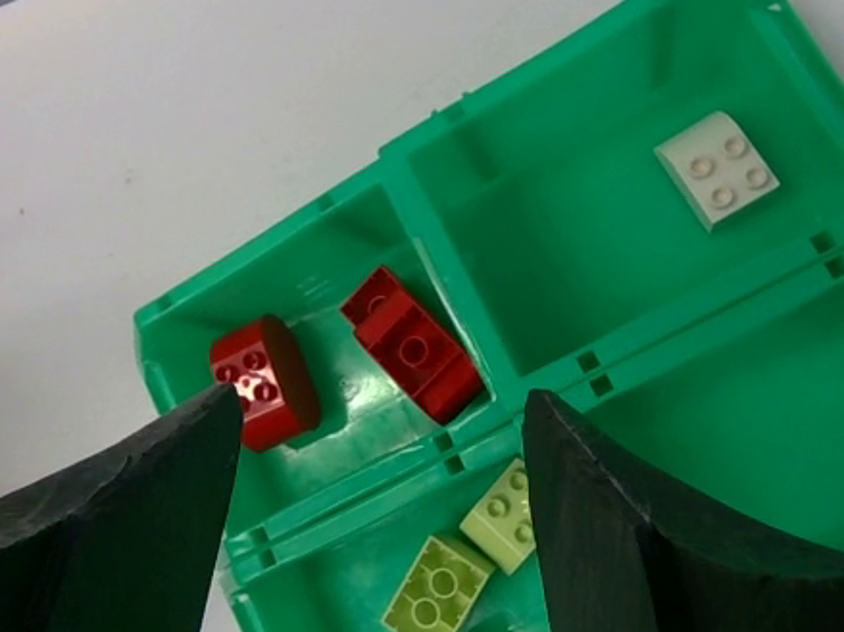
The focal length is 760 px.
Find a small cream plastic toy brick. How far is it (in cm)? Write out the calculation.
Position in the image: (712, 162)
Endpoints: (690, 127), (743, 207)
Size in the image = √((743 − 690)² + (207 − 127)²) = 96 px
True size ≈ 4.3 cm
Depth = focal length × true size ÷ size in the image = 760 × 4.3 ÷ 96 = 34.0 cm
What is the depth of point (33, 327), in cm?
45.7
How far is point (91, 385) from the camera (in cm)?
43.9
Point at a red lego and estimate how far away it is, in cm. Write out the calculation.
Position in the image: (256, 358)
Endpoints: (242, 329), (290, 436)
Size in the image = √((290 − 242)² + (436 − 329)²) = 117 px
True size ≈ 5.7 cm
Depth = focal length × true size ÷ size in the image = 760 × 5.7 ÷ 117 = 37.0 cm
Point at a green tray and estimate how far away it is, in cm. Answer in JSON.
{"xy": [798, 358], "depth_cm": 32.1}
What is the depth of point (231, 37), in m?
0.434
